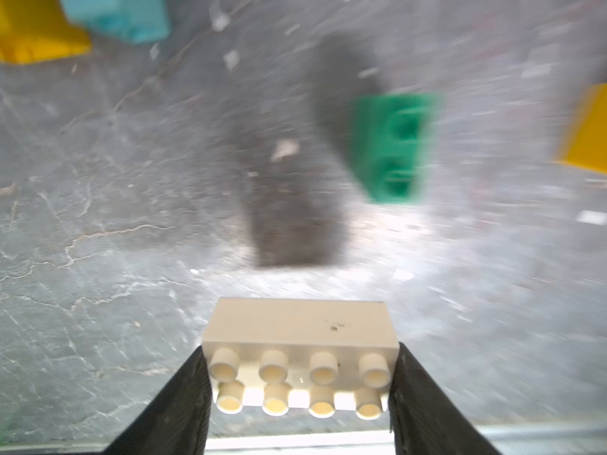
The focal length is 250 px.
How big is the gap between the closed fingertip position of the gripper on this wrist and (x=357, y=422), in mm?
136

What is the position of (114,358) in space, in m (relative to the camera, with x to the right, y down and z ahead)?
(-0.120, 0.077, 0.162)

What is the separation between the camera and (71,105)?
0.10m

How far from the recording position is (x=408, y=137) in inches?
3.04

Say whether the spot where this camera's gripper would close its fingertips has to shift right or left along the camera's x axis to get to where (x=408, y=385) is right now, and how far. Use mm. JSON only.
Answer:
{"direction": "right", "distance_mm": 32}

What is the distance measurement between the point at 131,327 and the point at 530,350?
24.9cm

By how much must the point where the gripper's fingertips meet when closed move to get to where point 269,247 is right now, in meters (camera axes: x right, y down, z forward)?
(-0.016, -0.037, 0.036)

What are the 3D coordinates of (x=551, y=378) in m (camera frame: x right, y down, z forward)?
(0.168, 0.096, 0.179)

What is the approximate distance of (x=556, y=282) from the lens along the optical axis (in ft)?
0.48

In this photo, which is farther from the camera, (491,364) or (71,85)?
(491,364)

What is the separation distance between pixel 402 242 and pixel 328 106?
0.07m

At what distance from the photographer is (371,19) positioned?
0.313 ft

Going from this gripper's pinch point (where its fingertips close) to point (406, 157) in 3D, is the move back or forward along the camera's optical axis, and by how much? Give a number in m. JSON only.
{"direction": "back", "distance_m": 0.019}

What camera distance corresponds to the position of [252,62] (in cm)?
10.0

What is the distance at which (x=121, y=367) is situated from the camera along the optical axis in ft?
0.54

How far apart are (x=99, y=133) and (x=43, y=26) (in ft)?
0.12

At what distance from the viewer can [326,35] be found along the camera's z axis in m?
0.10

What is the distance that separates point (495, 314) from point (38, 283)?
26.1cm

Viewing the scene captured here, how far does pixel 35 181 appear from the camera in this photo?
0.383ft

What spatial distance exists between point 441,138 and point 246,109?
0.09 metres

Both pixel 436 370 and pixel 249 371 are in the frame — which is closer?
pixel 249 371

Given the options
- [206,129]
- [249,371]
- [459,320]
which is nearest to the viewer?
[249,371]

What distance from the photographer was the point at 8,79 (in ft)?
0.33

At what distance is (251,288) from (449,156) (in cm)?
11.8

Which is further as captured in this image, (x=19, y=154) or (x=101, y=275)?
(x=101, y=275)

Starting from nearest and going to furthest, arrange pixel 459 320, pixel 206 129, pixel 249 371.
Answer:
pixel 249 371 < pixel 206 129 < pixel 459 320

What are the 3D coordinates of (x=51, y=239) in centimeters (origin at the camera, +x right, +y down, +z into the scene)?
(-12.9, 0.5, 12.8)
